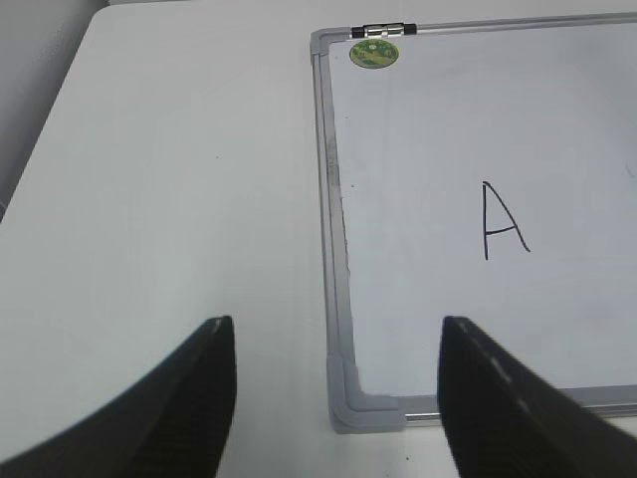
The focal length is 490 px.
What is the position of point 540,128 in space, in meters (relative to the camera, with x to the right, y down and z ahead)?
(0.209, -0.088, 0.465)

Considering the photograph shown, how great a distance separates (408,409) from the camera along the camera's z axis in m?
0.317

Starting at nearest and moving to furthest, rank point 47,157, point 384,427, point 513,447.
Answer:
1. point 513,447
2. point 384,427
3. point 47,157

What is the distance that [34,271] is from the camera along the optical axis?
402 millimetres

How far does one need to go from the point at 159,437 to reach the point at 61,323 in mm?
347

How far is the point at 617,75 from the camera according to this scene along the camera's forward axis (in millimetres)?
506

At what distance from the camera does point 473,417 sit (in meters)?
0.095

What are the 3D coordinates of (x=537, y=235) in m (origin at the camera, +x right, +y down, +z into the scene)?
(0.175, 0.010, 0.393)

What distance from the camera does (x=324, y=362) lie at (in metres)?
0.341

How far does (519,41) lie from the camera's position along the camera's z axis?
551mm

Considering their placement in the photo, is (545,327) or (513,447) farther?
(545,327)

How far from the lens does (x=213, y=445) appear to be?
0.336ft

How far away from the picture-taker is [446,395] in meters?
0.112

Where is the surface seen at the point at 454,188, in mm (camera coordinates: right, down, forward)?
(118, -30, 427)

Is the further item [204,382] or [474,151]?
[474,151]

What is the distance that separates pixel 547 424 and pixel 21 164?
584 mm

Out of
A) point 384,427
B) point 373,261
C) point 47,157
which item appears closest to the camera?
point 384,427

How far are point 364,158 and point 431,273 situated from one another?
0.132 metres

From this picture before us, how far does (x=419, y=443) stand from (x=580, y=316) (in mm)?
149

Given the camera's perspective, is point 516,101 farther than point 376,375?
Yes

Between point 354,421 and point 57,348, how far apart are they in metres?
0.221

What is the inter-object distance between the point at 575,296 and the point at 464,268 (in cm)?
7.9

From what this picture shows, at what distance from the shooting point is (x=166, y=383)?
8.6 cm
